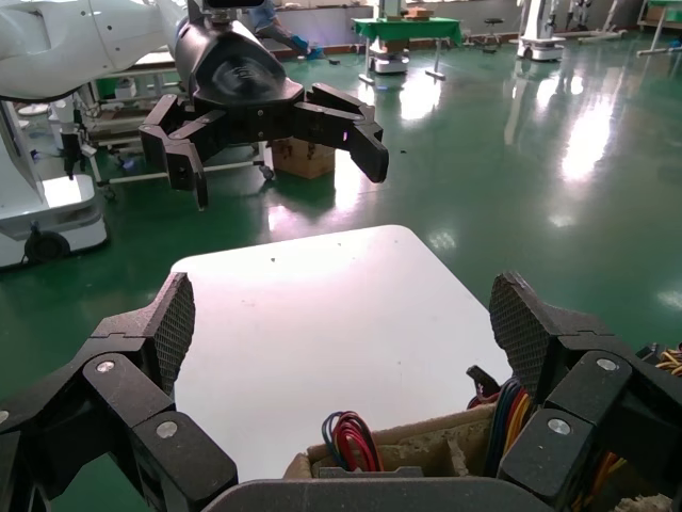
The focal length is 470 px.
1. Which sits further from the lens, the surface at (60, 337) or the surface at (581, 126)?
The surface at (581, 126) is further away.
2. Is the gap between the camera and the surface at (474, 150) smaller than 5m? Reply YES or NO.
YES.
3. Estimate how far from the lens the surface at (75, 266) is.
2.29m from the camera.
4. Range to the surface at (222, 335)?
Estimated at 0.82m.
5. closer one? the surface at (82, 212) / the surface at (290, 50)
The surface at (82, 212) sits closer.
6. Measure the straight-line distance from the surface at (474, 150) to the surface at (82, 212).
That's roughly 2.70m.
